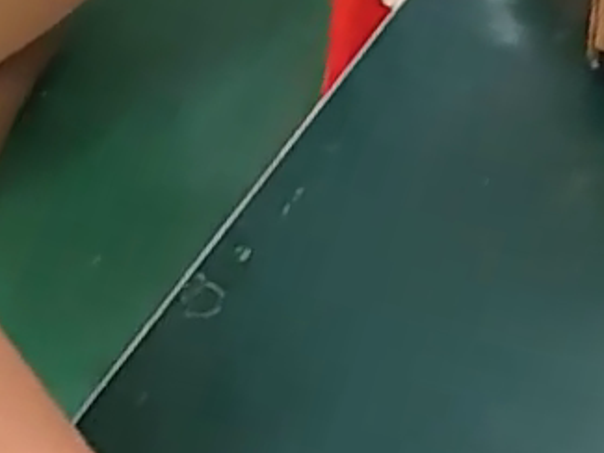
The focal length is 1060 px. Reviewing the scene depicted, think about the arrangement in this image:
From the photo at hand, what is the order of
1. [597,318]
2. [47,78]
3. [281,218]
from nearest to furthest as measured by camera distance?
[597,318] → [281,218] → [47,78]

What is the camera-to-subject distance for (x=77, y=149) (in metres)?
1.520

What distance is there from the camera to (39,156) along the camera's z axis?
1515mm

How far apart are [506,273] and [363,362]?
0.065m

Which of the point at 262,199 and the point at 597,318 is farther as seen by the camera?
the point at 262,199

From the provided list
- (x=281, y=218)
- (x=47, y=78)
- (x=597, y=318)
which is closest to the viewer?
(x=597, y=318)

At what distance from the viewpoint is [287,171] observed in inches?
16.69

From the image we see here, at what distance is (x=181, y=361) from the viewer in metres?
0.376

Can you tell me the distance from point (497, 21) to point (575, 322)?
0.568ft

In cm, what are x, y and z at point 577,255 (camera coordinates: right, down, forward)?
(10.3, 1.1, 39.0)

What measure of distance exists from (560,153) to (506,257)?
0.057 metres

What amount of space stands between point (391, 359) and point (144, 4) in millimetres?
1319

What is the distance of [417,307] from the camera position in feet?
1.270

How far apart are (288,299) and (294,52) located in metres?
1.257

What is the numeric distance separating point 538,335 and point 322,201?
0.100 meters

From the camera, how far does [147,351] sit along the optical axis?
380 millimetres

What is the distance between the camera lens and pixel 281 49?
1618 millimetres

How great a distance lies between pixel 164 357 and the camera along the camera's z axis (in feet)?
1.237

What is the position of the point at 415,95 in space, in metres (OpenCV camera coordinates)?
(0.049, -0.057, 0.456)

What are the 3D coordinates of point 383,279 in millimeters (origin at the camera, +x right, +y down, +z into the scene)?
(31, 20, 395)

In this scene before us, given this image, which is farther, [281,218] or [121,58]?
[121,58]

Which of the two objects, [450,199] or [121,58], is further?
[121,58]

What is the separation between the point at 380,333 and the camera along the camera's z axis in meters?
0.380
